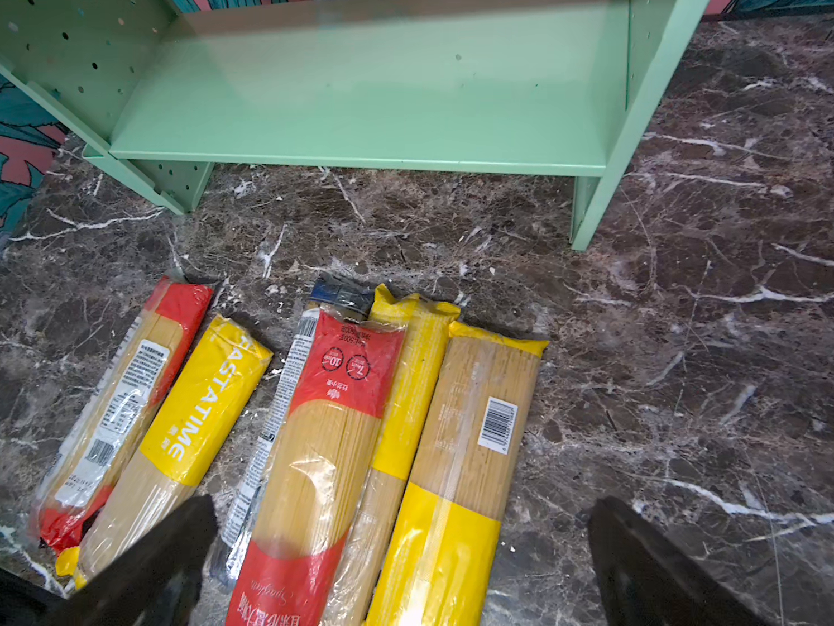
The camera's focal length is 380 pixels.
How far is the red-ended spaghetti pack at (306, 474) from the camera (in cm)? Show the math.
Physical size ≈ 7.6 cm
Edge pixels: (272, 465), (361, 490)
Apparent size = √((361 − 272)² + (490 − 465)²) = 92 px
Depth = focal length × physical size ÷ apparent size = 380 × 7.6 ÷ 92 = 31.4 cm
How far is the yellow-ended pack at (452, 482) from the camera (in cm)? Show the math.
Physical size ≈ 8.0 cm
Edge pixels: (411, 473), (507, 496)
Apparent size = √((507 − 411)² + (496 − 473)²) = 99 px
Depth = focal length × physical size ÷ apparent size = 380 × 8.0 ÷ 99 = 30.7 cm
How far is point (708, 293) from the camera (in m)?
0.340
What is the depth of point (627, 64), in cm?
28.9
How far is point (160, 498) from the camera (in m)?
0.357
